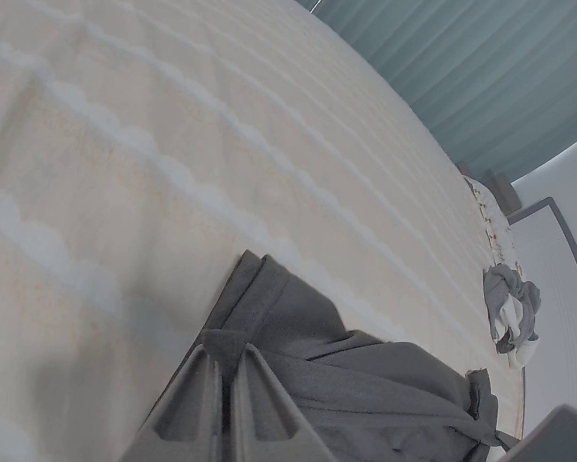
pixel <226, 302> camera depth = 113 mm
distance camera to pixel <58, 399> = 54 mm
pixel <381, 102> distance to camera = 595 mm
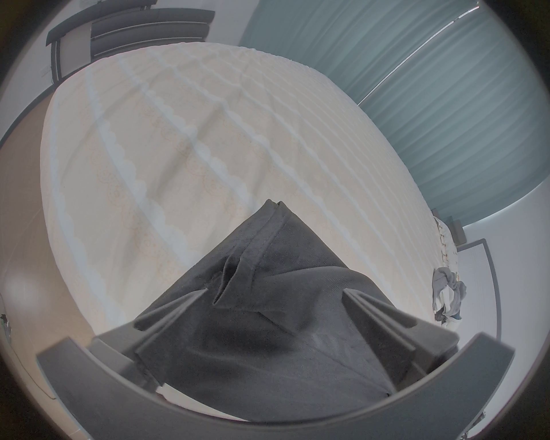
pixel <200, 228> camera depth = 118 mm
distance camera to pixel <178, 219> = 111 mm
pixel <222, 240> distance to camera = 123 mm
